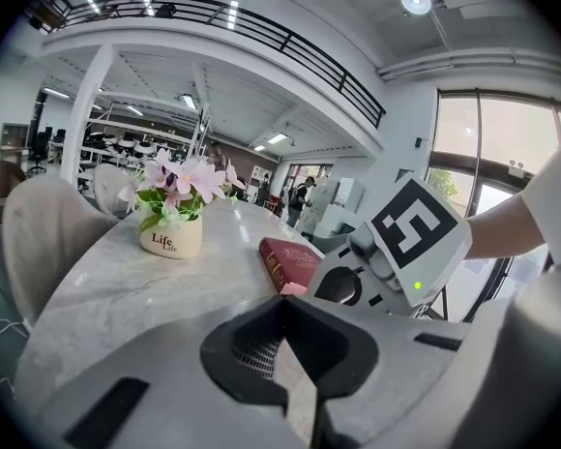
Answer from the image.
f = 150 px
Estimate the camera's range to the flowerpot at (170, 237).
Approximately 0.226 m.

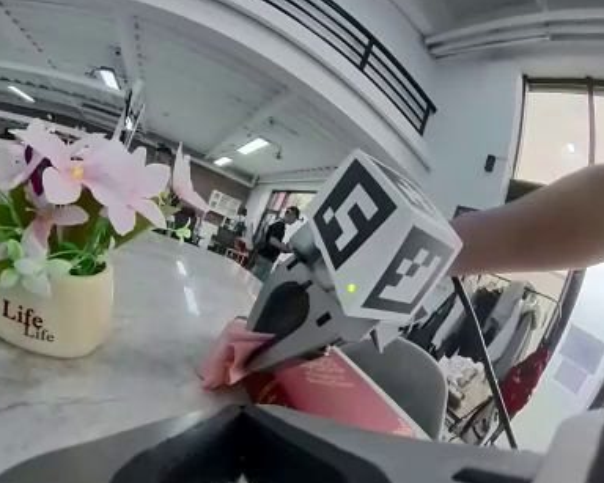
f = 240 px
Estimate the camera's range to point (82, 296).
Approximately 0.134 m.

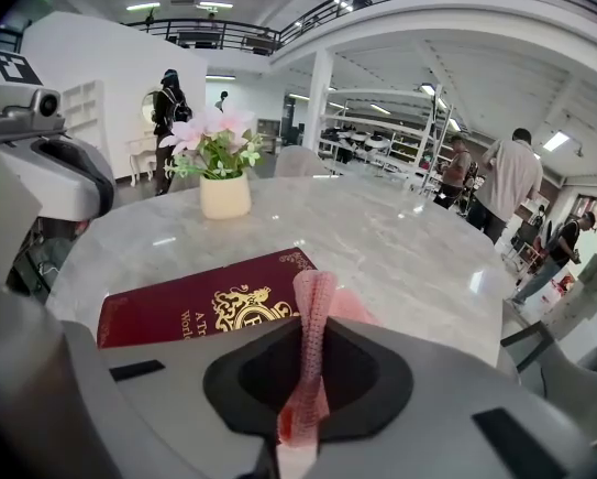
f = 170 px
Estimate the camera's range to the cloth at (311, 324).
Approximately 0.092 m.

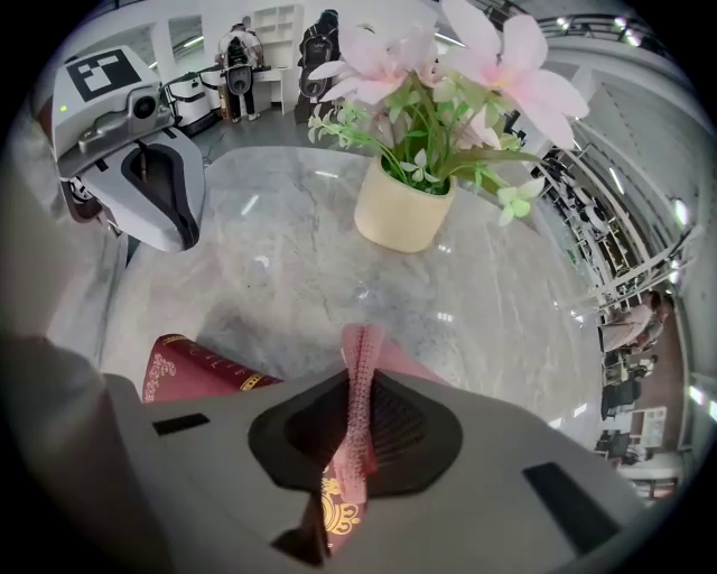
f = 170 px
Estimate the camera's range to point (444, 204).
Approximately 0.139 m.

